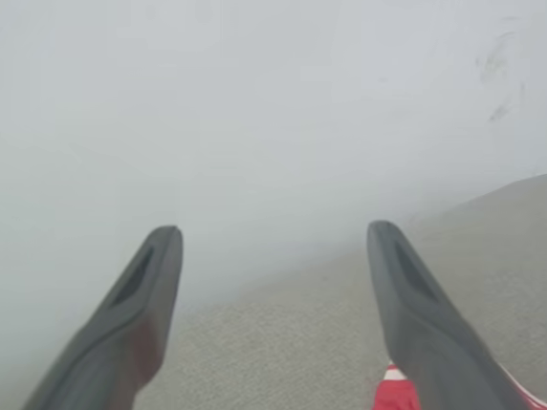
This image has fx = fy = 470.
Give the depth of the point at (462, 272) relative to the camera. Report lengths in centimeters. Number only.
42.1
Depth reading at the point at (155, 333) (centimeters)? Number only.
8.5
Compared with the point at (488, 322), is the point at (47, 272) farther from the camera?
yes
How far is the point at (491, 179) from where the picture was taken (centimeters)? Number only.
79.2
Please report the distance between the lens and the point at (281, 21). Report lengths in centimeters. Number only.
52.8
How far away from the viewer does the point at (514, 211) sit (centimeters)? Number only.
52.0
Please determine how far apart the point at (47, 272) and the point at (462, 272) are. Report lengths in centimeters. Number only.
42.5
